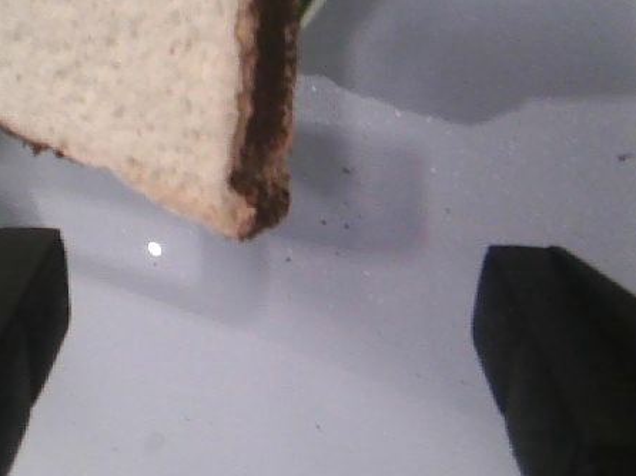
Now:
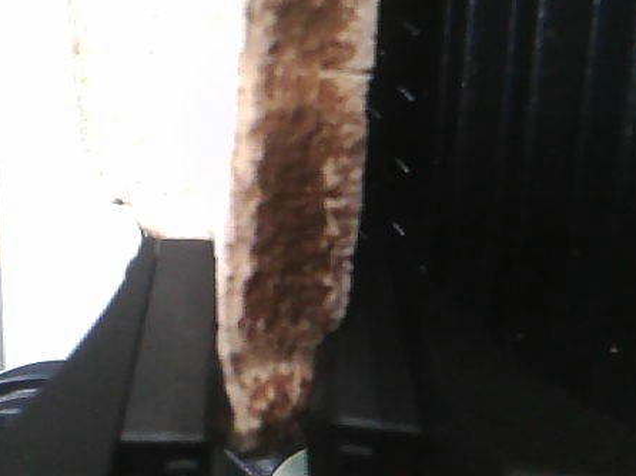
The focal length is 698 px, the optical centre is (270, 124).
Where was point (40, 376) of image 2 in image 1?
out of view
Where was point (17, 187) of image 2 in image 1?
out of view
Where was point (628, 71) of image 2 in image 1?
out of view
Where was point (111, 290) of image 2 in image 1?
out of view
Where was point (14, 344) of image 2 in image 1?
out of view
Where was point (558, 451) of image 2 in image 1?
on the gripper
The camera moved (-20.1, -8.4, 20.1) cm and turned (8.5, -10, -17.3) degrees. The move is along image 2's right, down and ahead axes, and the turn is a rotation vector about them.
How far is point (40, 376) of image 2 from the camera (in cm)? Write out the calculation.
Match in image 1: out of view, so can't triangulate
Depth ≈ 19.6 cm
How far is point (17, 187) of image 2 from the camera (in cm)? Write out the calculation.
Match in image 1: out of view, so can't triangulate
Depth ≈ 48.4 cm
